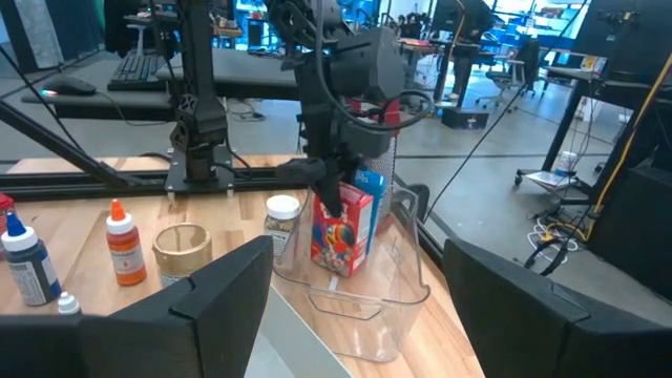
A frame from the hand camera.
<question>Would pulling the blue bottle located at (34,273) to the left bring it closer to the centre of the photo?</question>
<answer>No.</answer>
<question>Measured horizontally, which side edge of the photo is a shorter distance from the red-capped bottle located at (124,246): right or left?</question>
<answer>Left.</answer>
